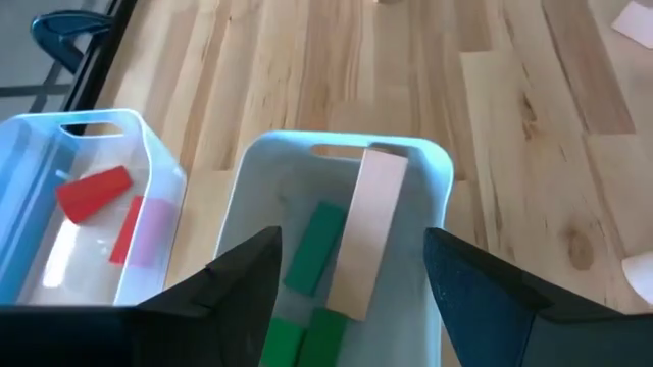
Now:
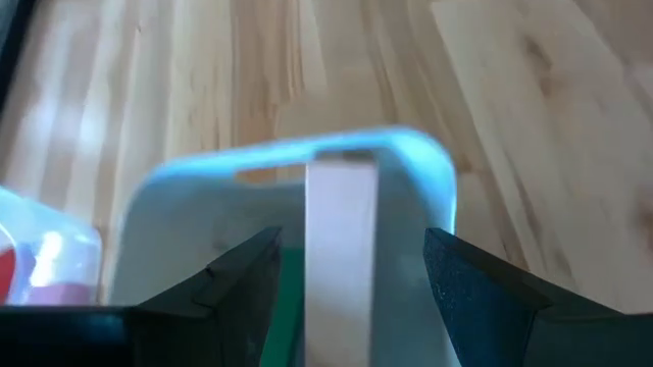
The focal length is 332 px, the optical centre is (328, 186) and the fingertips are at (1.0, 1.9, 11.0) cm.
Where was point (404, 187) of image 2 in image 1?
[418, 180]
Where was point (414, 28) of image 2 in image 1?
[446, 69]
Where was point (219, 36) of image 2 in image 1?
[296, 42]
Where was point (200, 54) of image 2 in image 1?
[278, 53]
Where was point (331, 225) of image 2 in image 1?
[370, 193]
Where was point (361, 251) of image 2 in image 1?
[385, 214]
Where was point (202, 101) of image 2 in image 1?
[276, 90]
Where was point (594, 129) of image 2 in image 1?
[553, 170]
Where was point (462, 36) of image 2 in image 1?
[479, 82]
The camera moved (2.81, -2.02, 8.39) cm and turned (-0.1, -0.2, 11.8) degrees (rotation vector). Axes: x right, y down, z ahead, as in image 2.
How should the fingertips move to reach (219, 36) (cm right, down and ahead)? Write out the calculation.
In image 1: (296, 42)
Lens distortion: small
With the camera's turn undone = (296, 42) rotated by (0.1, 0.2, -11.8) degrees = (268, 51)
Shift in x = 268 − 219 = 49 px
Pixels from centre = 268 − 328 = -60 px
Depth = (focal length × move right − pixels from centre × move ahead) / shift = (332 × 2.81 − (-60) × 8.39) / 49 = (932.92 − (-503.4)) / 49 = 1436.32 / 49 = 29.3 cm
Right of the camera ≈ -9.7 cm
Down from the camera ≈ -13.5 cm
From the fingertips = (right, down, depth) − fingertips = (-9.7, -13.5, 29.3) − (1.0, 1.9, 11.0) = (-10.7, -15.4, 18.3) cm
Between the fingers? no
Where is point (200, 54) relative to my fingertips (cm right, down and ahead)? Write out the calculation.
In image 1: (278, 53)
Lens distortion: small
With the camera's turn undone = (278, 53) rotated by (0.1, 0.2, -11.8) degrees = (253, 65)
Shift in x = 253 − 200 = 53 px
Pixels from centre = 253 − 328 = -75 px
Depth = (focal length × move right − pixels from centre × move ahead) / shift = (332 × 2.81 − (-75) × 8.39) / 53 = (932.92 − (-629.25)) / 53 = 1562.17 / 53 = 29.5 cm
Right of the camera ≈ -11.5 cm
Down from the camera ≈ -11.8 cm
From the fingertips = (right, down, depth) − fingertips = (-11.5, -11.8, 29.5) − (1.0, 1.9, 11.0) = (-12.5, -13.7, 18.5) cm
Between the fingers? no
